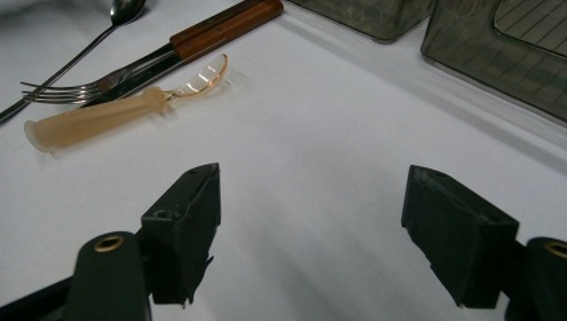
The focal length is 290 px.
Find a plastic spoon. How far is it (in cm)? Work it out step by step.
Pixel: (63, 130)
Opposite edges: (28, 140), (224, 73)
Apparent span = √((224 - 28)² + (140 - 73)²) = 207 px
Actual span ≈ 12.2 cm
Distance = focal length × actual span / apparent span = 290 × 12.2 / 207 = 17.1 cm
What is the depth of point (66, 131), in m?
0.176
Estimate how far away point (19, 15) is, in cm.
31.6
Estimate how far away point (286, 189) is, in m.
0.145
